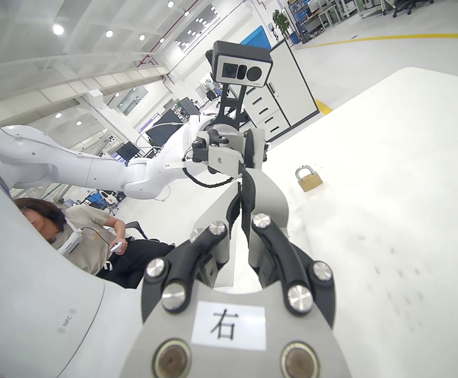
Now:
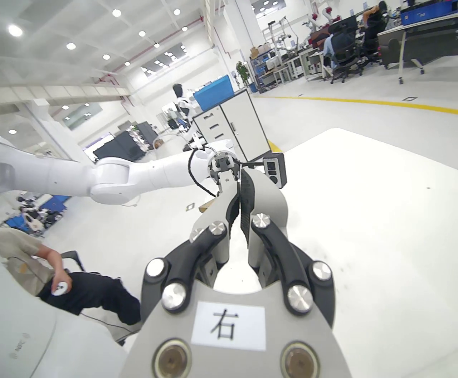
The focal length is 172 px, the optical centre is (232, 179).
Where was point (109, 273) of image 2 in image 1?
[166, 239]
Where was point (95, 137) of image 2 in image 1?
[147, 119]
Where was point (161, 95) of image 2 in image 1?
[197, 67]
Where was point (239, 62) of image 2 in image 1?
[276, 10]
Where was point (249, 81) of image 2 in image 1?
[290, 31]
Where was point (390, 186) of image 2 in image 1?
out of view
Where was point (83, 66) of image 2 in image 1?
[123, 52]
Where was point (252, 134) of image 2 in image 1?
[296, 93]
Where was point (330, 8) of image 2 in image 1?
out of view
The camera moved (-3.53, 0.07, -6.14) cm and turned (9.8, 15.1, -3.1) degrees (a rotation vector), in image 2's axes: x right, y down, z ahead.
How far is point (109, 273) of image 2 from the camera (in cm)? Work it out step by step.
In image 1: (166, 239)
Lens distortion: too large to triangulate
Depth by eye ≈ 196.6 cm
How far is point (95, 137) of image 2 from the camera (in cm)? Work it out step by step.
In image 1: (147, 119)
Lens distortion: too large to triangulate
Depth by eye ≈ 557.2 cm
